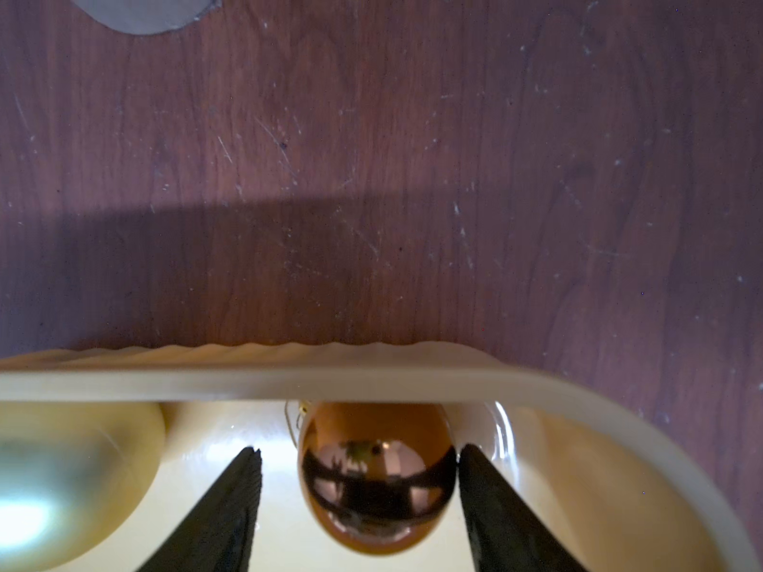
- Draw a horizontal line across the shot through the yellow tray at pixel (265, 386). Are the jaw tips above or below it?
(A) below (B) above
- A
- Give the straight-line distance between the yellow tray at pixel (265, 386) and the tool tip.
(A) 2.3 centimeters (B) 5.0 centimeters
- B
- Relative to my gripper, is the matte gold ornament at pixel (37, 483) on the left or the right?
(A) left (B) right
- A
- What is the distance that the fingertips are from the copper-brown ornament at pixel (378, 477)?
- 2.1 centimeters
